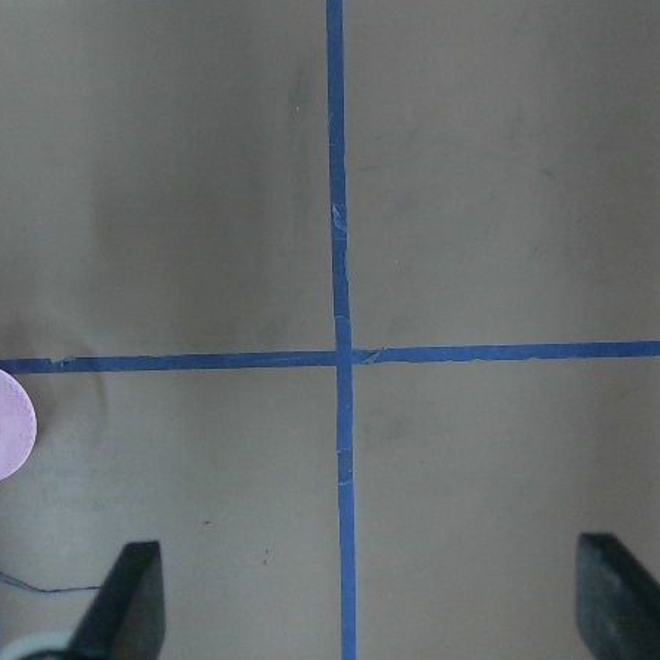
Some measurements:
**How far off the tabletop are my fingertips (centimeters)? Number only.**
28.8

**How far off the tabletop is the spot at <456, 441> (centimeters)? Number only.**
0.0

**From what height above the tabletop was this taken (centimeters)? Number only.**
44.0

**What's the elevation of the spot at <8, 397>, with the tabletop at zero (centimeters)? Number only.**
2.0

